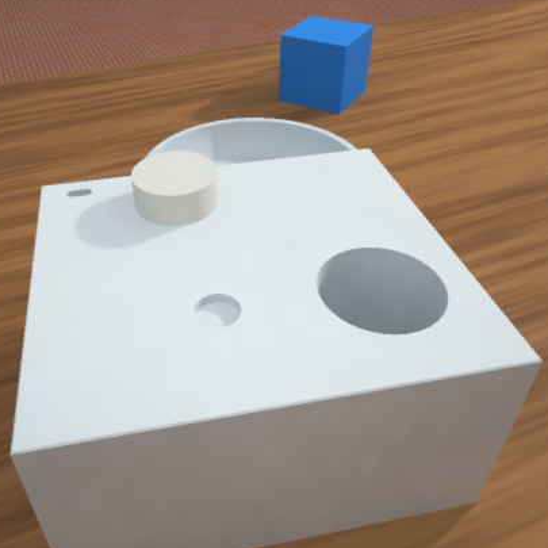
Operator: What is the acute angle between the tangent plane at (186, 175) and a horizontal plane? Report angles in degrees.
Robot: 0°.
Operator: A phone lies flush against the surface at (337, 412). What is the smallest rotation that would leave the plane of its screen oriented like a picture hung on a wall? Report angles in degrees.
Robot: 0°.
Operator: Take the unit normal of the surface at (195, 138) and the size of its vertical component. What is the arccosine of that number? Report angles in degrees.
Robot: 78°.
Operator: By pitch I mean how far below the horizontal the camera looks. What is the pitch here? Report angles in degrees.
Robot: 41°.
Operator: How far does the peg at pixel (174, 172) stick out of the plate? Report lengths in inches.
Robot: 0.5 inches.
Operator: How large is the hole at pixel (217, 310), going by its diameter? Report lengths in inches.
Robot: 0.5 inches.
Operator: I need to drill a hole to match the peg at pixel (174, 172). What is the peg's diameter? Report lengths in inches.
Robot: 1.2 inches.
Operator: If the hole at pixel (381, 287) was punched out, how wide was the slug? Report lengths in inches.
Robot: 1.5 inches.
